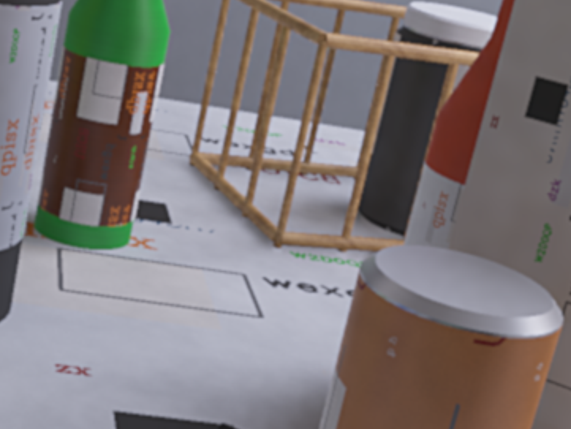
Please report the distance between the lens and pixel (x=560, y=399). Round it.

50 cm

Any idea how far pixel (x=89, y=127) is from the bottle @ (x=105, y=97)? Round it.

2 cm

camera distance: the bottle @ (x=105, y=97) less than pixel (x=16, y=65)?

No

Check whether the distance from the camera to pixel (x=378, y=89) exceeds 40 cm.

Yes

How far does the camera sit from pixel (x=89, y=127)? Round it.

69 cm

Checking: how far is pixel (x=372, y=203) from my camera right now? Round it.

87 cm

